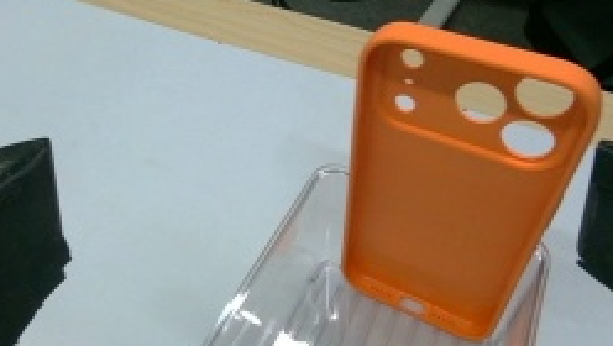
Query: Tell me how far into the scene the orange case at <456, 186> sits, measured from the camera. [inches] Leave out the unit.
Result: 8.2
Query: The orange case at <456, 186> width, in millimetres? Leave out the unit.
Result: 76
